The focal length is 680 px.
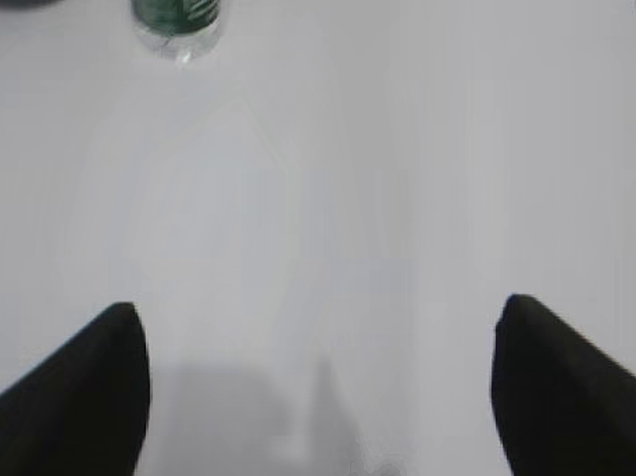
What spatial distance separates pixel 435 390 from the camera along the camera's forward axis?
1.131 ft

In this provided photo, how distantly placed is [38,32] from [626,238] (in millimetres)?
394

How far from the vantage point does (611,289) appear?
38.6 centimetres

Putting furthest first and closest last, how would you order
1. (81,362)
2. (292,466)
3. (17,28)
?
1. (17,28)
2. (292,466)
3. (81,362)

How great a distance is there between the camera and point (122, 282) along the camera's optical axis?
0.36m

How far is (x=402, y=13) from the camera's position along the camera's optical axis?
498mm

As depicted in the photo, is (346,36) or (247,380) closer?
(247,380)

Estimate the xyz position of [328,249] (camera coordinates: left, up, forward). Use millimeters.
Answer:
(-6, -6, 384)

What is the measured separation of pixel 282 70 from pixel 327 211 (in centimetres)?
11.7

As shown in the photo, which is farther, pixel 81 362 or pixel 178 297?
pixel 178 297

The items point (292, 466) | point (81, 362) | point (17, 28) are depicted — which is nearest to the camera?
point (81, 362)

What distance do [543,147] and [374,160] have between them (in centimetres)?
11.4

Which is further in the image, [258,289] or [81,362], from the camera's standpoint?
[258,289]

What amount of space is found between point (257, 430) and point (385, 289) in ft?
0.33

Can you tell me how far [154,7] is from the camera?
393mm

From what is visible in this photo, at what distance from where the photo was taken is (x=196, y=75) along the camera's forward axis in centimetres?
44.4

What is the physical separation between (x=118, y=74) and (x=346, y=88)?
14.7 cm

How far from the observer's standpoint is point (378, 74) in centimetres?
46.2

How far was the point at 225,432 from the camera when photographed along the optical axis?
32.5 centimetres

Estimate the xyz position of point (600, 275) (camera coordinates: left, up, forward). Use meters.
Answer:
(-0.162, -0.021, 0.391)

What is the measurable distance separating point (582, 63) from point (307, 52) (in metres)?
0.20

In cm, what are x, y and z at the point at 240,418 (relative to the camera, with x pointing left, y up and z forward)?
(3.6, -8.5, 32.8)

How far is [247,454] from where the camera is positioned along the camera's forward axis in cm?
32.0
